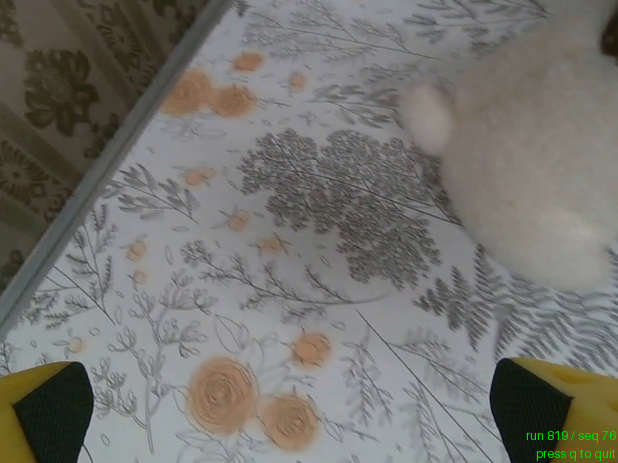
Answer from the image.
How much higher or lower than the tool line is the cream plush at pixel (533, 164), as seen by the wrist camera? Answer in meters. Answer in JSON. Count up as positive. {"up_m": 0.019}
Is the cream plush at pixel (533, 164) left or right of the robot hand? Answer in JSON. {"result": "right"}
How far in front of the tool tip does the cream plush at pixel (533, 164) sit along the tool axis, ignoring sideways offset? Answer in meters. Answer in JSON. {"result_m": 0.102}
